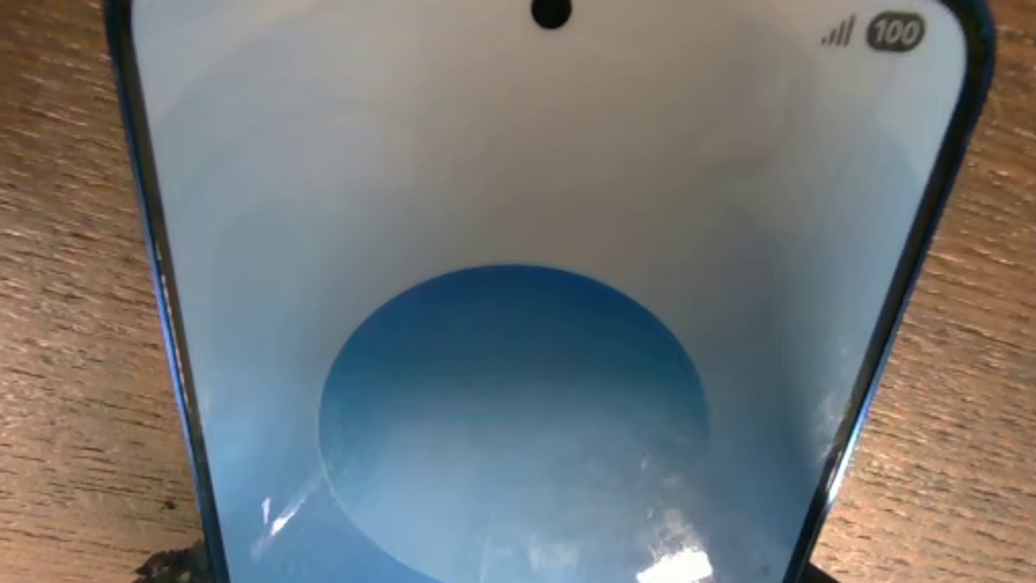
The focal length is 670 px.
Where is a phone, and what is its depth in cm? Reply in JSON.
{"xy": [540, 211], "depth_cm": 6.1}
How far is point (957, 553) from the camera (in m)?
0.09
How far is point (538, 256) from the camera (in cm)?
6.3
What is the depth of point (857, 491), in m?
0.09
